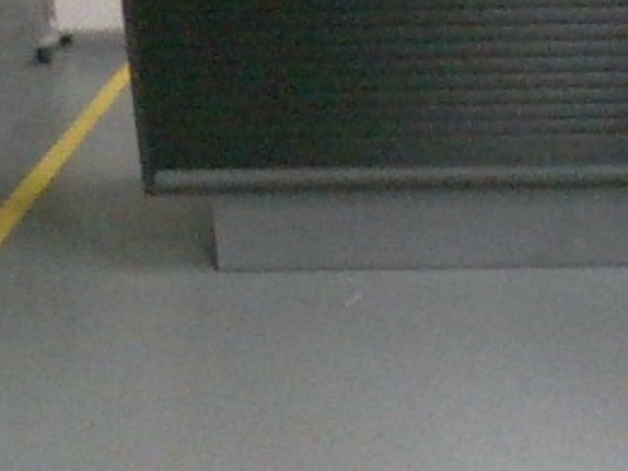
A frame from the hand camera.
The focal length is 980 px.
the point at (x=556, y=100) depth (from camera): 1.51 m.
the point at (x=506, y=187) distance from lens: 1.56 m.
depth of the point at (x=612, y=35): 1.47 m.
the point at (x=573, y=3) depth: 1.46 m.
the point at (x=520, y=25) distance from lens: 1.47 m.
